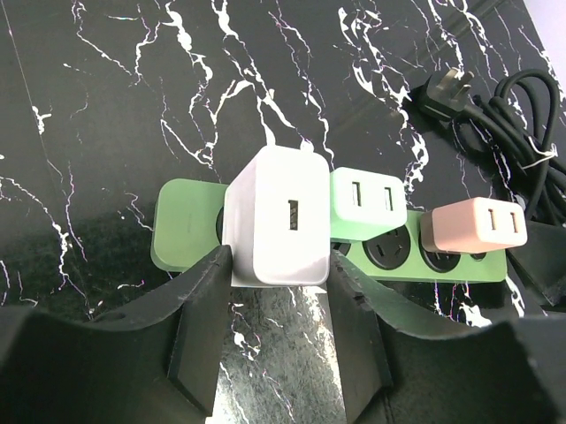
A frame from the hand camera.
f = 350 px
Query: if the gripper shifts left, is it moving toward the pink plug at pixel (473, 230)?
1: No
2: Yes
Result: 1
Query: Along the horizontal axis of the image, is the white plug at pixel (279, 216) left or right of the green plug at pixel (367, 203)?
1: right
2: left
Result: 2
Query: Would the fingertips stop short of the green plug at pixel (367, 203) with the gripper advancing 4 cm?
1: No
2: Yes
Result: 1
